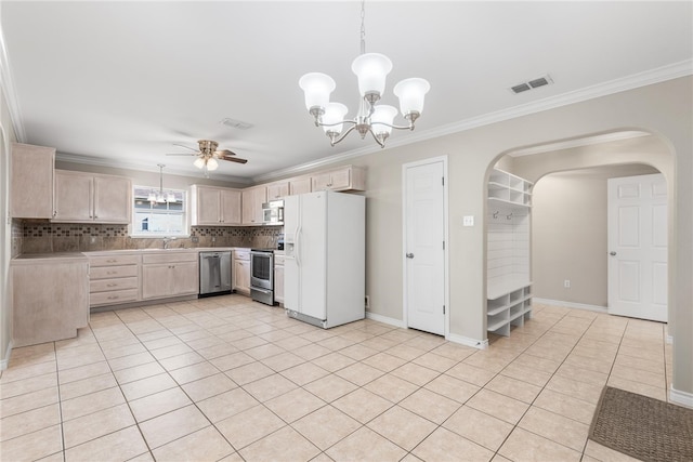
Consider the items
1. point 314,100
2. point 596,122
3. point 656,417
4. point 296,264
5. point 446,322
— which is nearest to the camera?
point 314,100

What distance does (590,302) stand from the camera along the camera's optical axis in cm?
507

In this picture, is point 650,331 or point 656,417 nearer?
point 656,417

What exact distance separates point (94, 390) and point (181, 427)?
3.46ft

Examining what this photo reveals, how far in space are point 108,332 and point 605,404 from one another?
5.13m

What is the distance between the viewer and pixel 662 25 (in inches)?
76.4

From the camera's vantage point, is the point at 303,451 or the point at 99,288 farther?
the point at 99,288

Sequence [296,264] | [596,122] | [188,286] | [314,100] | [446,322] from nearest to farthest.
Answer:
1. [314,100]
2. [596,122]
3. [446,322]
4. [296,264]
5. [188,286]

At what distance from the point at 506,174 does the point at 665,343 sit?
2.57m

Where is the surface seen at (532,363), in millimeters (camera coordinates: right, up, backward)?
(1795, -1277, -3064)

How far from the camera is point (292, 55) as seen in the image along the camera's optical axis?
2271 millimetres

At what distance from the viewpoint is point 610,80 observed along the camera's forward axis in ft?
8.47

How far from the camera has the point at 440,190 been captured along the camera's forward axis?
3818 mm

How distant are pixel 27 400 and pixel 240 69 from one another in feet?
9.68

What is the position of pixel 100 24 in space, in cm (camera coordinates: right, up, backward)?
(-151, 127, -195)

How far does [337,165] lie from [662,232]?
4.70m

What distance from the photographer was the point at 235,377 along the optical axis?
2.74 metres

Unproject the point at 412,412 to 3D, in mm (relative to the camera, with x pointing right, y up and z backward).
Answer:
(457, -1269, -2211)

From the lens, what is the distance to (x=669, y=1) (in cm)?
175

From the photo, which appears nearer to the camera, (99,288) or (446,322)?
(446,322)

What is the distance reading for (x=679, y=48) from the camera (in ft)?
7.10

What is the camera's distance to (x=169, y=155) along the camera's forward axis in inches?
196

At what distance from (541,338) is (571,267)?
7.03ft
